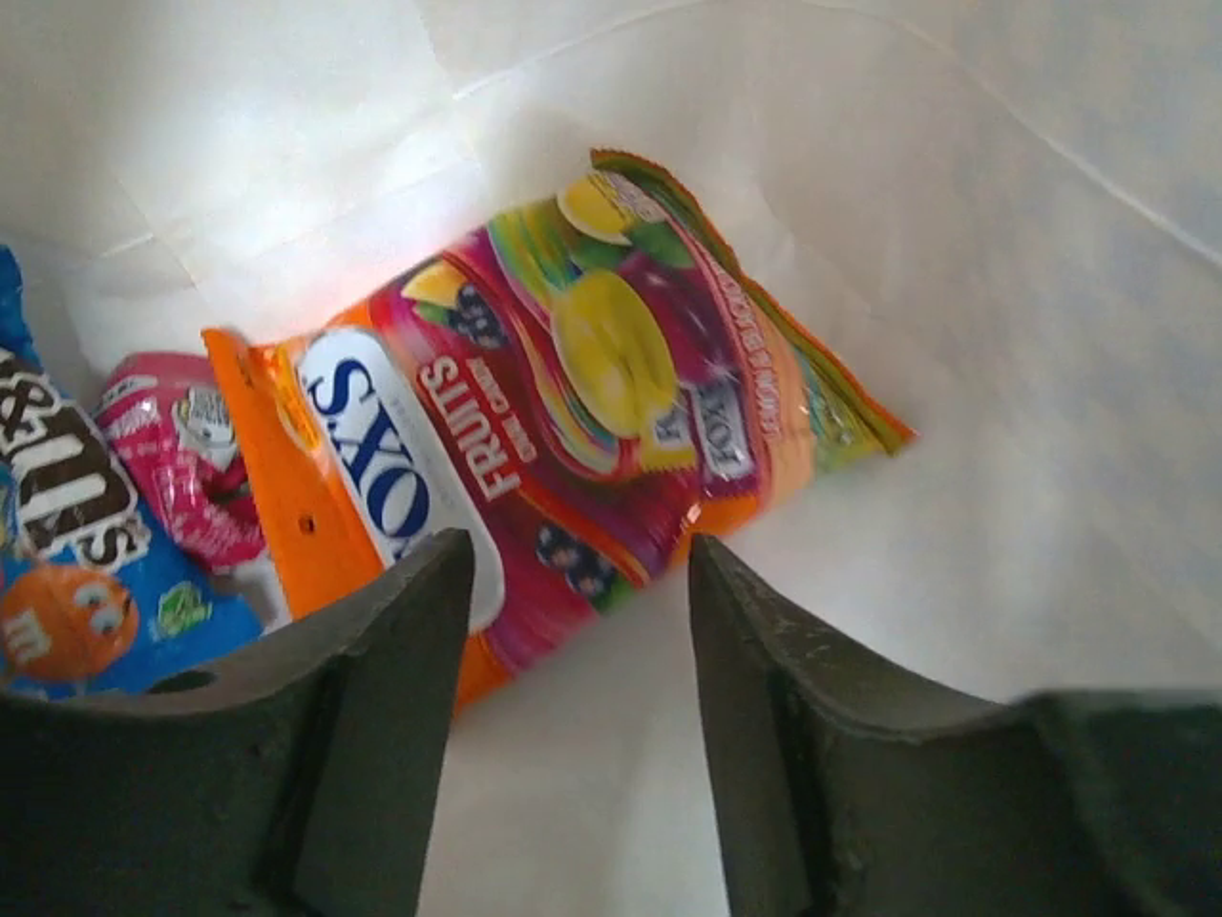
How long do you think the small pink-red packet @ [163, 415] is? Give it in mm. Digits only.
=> 68
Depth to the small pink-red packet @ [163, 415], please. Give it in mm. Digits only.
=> 205
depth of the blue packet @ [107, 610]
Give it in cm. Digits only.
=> 18.9
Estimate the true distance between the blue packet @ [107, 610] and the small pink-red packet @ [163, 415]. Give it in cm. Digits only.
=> 5.3
